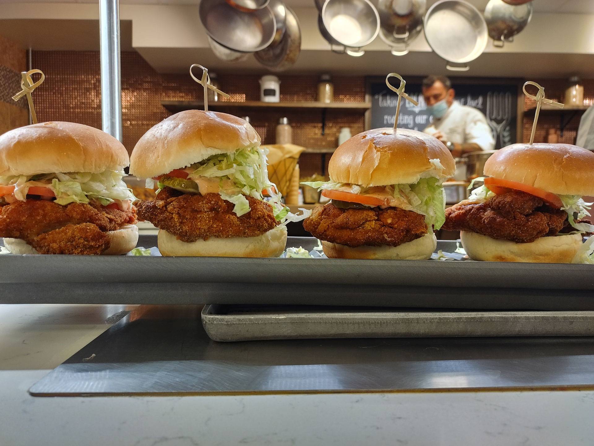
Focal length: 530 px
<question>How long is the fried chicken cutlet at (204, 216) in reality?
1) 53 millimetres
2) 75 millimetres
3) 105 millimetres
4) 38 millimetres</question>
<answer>3) 105 millimetres</answer>
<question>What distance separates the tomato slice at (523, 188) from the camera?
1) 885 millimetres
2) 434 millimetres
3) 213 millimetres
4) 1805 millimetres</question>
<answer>2) 434 millimetres</answer>
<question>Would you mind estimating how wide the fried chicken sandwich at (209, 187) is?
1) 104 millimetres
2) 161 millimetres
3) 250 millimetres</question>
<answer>1) 104 millimetres</answer>
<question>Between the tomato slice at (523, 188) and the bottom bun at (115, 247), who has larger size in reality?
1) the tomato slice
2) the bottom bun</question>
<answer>2) the bottom bun</answer>
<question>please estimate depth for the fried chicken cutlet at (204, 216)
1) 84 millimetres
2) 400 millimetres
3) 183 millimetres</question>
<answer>2) 400 millimetres</answer>
